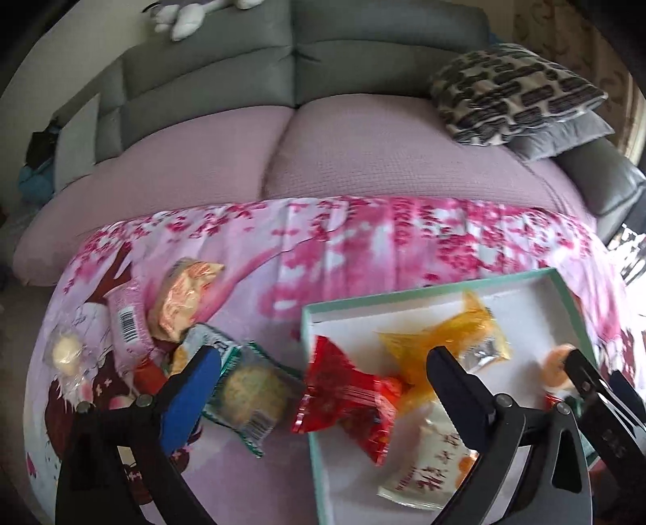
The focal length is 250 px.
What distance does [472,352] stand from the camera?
14.3cm

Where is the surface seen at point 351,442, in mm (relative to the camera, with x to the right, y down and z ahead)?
(22, 122, 155)

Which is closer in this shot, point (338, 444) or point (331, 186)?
point (338, 444)

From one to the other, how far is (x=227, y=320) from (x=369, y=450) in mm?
168

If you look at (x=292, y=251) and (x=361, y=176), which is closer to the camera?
(x=292, y=251)

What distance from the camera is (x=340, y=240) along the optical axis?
0.875 feet

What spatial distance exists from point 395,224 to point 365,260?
0.210ft

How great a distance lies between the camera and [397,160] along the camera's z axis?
13.87 inches

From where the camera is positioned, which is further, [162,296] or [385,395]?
[162,296]

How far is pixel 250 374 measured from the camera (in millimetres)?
172

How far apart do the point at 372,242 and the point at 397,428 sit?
7.17 inches

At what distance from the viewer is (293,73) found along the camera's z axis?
620 millimetres

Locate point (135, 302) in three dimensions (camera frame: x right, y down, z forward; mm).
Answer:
(-196, 25, 205)

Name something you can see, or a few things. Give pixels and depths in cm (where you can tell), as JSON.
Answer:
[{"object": "green-edged round cookie pack", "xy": [252, 394], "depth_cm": 16.3}, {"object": "red wrapper", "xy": [347, 394], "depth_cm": 13.2}, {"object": "clear-wrapped pale ball", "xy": [67, 351]}, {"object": "pink barcode pack", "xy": [129, 319], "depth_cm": 19.1}, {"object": "mint-rimmed box", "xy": [428, 291], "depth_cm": 19.6}, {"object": "pink floral cloth", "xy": [363, 242], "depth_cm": 25.8}]

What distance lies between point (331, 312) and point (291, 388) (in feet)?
0.227

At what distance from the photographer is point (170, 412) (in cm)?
6.0

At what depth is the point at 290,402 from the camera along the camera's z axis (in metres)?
0.168

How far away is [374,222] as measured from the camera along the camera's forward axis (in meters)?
0.274
